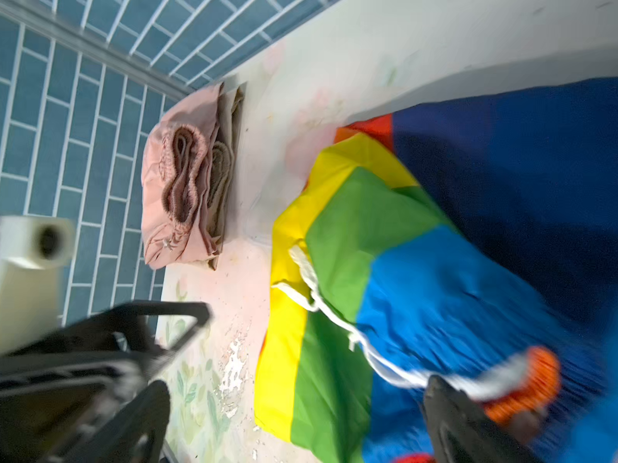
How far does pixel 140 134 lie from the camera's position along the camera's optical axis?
0.590 metres

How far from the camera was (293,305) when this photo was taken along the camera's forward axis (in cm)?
20.3

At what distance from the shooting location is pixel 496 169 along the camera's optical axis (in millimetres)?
187

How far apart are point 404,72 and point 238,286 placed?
33.3 centimetres

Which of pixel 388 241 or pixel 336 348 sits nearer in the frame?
pixel 388 241

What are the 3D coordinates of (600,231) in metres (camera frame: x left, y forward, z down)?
(-0.159, 0.154, 0.000)

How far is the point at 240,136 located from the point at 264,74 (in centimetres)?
9.7

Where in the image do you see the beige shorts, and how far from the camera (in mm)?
(226, 160), 446 mm

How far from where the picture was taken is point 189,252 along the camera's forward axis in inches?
16.07

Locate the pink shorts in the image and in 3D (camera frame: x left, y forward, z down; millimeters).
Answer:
[176, 180], at (210, 401, -74)

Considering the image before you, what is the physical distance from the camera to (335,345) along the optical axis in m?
0.195

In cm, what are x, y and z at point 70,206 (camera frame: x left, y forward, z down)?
(49.5, 50.9, -4.9)

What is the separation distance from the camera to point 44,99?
0.472 metres

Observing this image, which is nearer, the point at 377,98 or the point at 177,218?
the point at 377,98

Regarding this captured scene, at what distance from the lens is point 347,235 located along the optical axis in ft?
0.560

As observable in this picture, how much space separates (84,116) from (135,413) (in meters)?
0.668

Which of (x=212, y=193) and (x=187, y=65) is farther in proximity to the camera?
(x=187, y=65)

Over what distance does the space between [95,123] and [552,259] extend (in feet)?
2.419

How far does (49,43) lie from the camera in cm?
47.2

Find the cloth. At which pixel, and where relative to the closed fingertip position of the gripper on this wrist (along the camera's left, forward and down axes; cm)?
(299, 387), offset (0.0, 9.8, 5.5)
